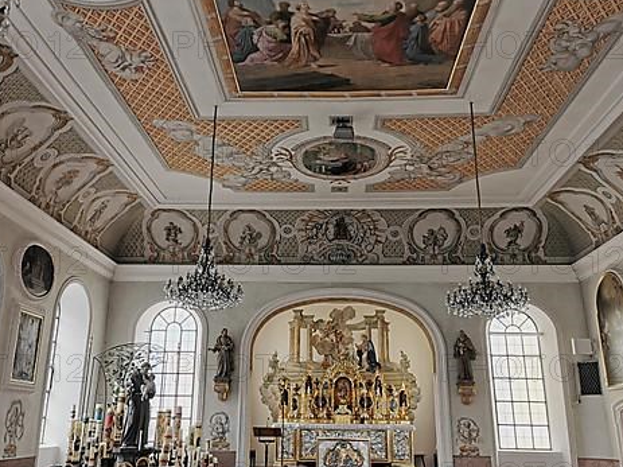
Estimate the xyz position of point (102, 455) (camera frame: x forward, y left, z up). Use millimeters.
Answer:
(11868, 3963, -4216)

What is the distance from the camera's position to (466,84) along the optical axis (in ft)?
30.1

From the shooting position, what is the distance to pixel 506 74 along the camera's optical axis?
8.93 meters

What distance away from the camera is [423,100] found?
9622mm

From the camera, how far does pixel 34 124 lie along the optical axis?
957 cm

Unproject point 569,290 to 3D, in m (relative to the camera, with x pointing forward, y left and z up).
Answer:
(14.60, -6.01, -1.31)

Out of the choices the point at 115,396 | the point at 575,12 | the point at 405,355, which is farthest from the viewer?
the point at 405,355

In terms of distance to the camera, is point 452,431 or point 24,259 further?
point 452,431

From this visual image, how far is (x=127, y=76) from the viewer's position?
882cm

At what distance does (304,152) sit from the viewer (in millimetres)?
11617

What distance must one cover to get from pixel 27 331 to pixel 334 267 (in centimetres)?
691

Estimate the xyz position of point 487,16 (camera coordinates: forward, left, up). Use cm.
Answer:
(763, -216, 266)

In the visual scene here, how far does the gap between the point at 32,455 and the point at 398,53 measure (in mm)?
9273

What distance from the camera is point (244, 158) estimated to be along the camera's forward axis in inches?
469

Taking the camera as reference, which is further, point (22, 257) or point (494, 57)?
point (22, 257)

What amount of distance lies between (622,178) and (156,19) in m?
8.49

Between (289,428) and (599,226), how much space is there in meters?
8.59

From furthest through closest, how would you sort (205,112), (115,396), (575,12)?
(115,396) > (205,112) > (575,12)

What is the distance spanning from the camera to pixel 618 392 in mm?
12880

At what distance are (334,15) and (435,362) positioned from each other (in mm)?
9174

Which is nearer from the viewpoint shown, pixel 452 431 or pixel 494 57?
pixel 494 57

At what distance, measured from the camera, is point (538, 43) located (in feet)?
26.8

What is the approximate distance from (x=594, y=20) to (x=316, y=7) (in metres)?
3.38
